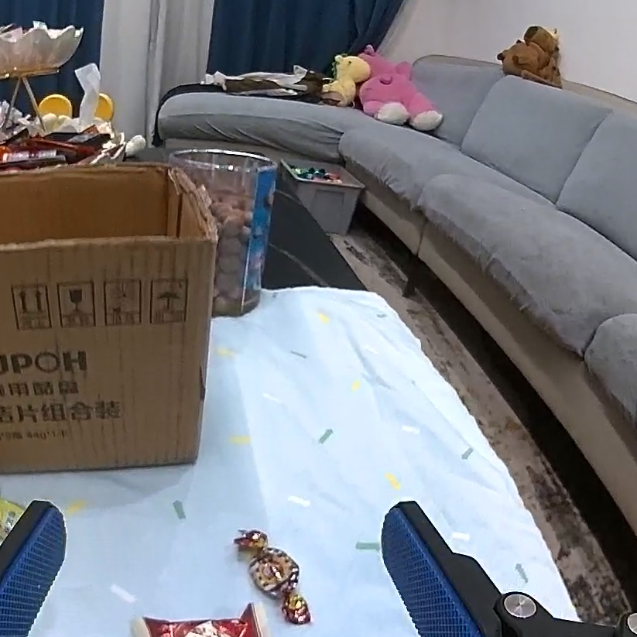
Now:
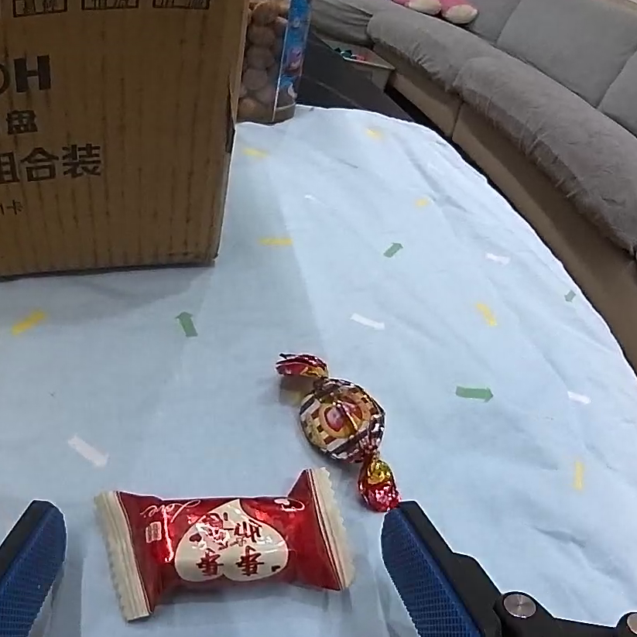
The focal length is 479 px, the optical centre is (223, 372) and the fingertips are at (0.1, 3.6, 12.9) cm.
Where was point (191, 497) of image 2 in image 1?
[185, 619]
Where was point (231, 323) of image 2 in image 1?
[208, 508]
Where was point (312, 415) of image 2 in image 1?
[255, 570]
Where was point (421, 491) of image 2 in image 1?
[328, 609]
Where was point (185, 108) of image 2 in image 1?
[173, 381]
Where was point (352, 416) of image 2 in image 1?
[277, 572]
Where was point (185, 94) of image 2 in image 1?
[173, 373]
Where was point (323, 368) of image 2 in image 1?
[264, 539]
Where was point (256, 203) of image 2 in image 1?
[226, 402]
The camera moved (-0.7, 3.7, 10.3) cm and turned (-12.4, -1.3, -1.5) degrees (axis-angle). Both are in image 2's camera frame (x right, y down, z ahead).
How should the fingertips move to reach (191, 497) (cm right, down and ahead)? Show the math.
Match in image 1: (185, 619)
Lens distortion: too large to triangulate
Estimated depth ~ 13.5 cm
Right of the camera = (x - centre x) * depth / focal length = (191 - 223) * 13.5 / 479 = -0.9 cm
Down from the camera = (y - centre y) * depth / focal length = (497 - 372) * 13.5 / 479 = 3.5 cm
Offset = (right, down, depth) - fingertips = (-0.9, 3.5, 13.5) - (0.1, 3.6, 12.9) = (-1.0, -0.1, 0.6) cm
Between the fingers? maybe
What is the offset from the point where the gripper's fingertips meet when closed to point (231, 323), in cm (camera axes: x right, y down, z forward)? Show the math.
Match in image 1: (208, 508)
Lens distortion: small
With the camera's turn undone = (208, 508) rotated by (12.4, 1.3, 1.5) degrees = (217, 401)
Shift in y = 401 - 323 = 78 px
Pixels from centre = 401 - 372 = 29 px
Depth = (focal length * move down - pixels from centre * move ahead) / shift = (479 * 3.7 - 29 * 10.3) / 78 = (1772.3 - 298.7) / 78 = 1473.6 / 78 = 18.9 cm
Right of the camera = (x - centre x) * depth / focal length = (231 - 223) * 18.9 / 479 = 0.3 cm
Down from the camera = (y - centre y) * depth / focal length = (323 - 372) * 18.9 / 479 = -1.9 cm
Offset = (right, down, depth) - fingertips = (0.3, -1.9, 18.9) - (0.1, 3.6, 12.9) = (0.2, -5.5, 6.0) cm
Between the fingers? no
